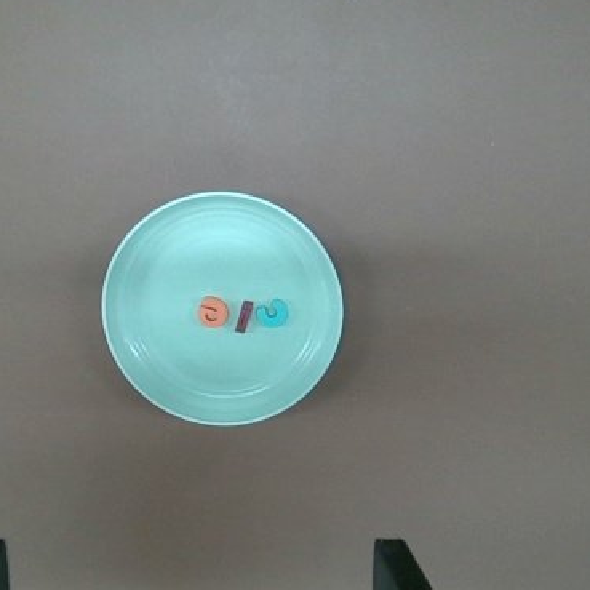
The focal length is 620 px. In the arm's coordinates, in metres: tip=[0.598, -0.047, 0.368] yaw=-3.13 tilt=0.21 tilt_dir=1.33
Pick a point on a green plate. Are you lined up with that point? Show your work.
Green plate: pixel (232, 247)
Going straight down, the gripper lands at: (242, 267)
Offset right in the image ≈ -0.007 m
Offset up in the image ≈ 0.018 m
Image right, in the arm's axes = (cos(yaw), sin(yaw)) = (cos(-3.13), sin(-3.13)) = (-1.000, -0.012)
Image up, in the arm's axes = (-sin(yaw), cos(yaw)) = (0.012, -1.000)
Move = offset right · image right + offset up · image up = -0.007 · (-1.000, -0.012) + 0.018 · (0.012, -1.000) = (0.007, -0.018) m
New position = tip + move = (0.598, -0.047) + (0.007, -0.018) = (0.605, -0.065) m
Distance to move = √(0.007² + (-0.018)²) = 0.019 m
Lined up (within 0.02 m)? 0.019 < 0.02, so yes
